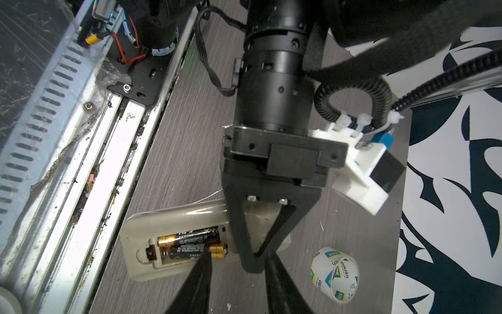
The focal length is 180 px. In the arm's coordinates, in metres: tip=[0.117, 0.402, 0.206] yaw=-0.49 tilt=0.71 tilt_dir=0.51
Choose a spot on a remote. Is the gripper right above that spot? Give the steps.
Remote: pixel (168, 220)
Where the gripper would land: (212, 235)
Error right in the picture ≈ -0.032 m
Error up in the picture ≈ 0.013 m
Picture right, in the arm's axes = (cos(yaw), sin(yaw)) = (cos(-0.49), sin(-0.49)) = (0.882, -0.471)
Picture up, in the arm's axes = (-sin(yaw), cos(yaw)) = (0.471, 0.882)
Move = error right × picture right + error up × picture up = -0.032 × (0.882, -0.471) + 0.013 × (0.471, 0.882) = (-0.022, 0.027) m
Target = tip + move = (0.117, 0.402) + (-0.022, 0.027) = (0.095, 0.429) m
Distance to move = √((-0.022)² + 0.027²) = 0.035 m
Lined up (within 0.02 m)? 0.035 ≥ 0.02, so no
